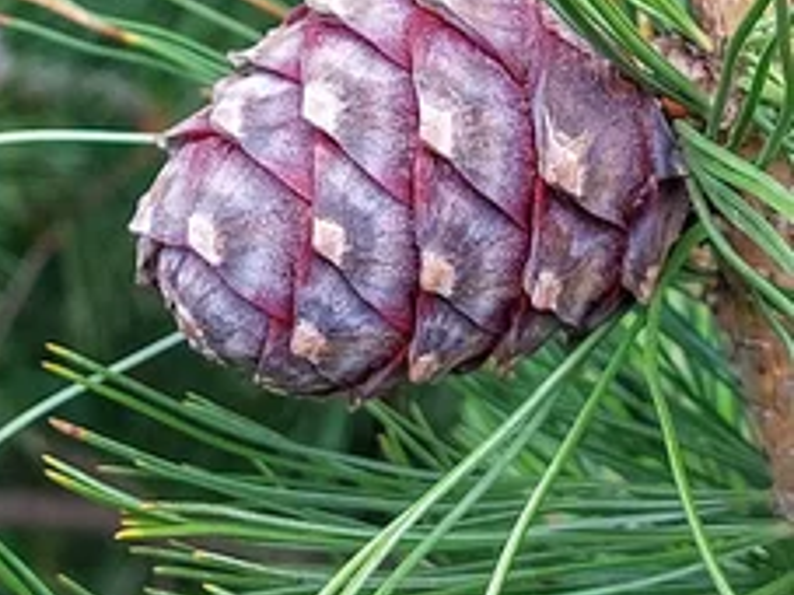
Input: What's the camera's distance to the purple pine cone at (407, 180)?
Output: 42.3 cm.
